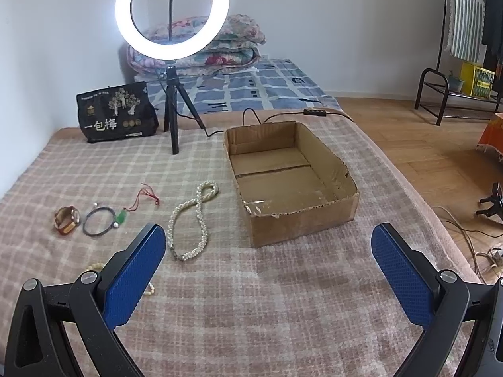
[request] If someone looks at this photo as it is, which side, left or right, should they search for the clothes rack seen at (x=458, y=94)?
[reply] right
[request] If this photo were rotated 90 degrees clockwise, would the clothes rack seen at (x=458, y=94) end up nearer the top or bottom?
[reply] bottom
